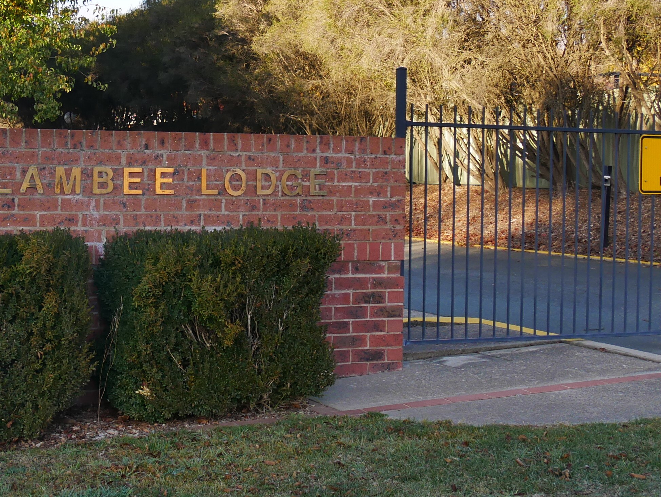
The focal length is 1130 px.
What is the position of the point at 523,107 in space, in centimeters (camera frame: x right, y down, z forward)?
(401, -298, 2442)

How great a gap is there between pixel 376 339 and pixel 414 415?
134 centimetres

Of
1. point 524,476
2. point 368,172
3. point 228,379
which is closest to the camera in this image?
point 524,476

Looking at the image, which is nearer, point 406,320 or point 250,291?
point 250,291

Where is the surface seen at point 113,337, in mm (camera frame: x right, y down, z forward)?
(-1340, 554, 6910)

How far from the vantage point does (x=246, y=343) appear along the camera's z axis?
703 cm

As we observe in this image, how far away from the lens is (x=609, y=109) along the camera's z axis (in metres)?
23.8

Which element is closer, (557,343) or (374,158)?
(374,158)

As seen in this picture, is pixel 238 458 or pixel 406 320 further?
pixel 406 320

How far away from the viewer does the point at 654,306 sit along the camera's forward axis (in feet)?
46.1

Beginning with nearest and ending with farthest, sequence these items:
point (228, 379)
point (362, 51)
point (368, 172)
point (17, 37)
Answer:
point (228, 379) < point (368, 172) < point (17, 37) < point (362, 51)

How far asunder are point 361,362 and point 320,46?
20.8 metres

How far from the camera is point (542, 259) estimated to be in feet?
63.8

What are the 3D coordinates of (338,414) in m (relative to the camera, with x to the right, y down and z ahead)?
(0.04, 1.03, 7.20)

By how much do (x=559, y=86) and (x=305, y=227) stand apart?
54.2 ft

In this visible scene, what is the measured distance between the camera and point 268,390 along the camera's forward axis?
23.4 feet

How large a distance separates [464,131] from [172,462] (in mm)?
24907

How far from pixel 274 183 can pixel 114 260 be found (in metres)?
1.46

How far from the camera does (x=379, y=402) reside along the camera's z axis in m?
7.62

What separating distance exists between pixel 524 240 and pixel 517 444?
12521 mm

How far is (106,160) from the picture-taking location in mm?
7418

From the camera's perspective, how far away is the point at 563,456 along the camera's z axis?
20.5 feet

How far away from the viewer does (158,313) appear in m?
6.74
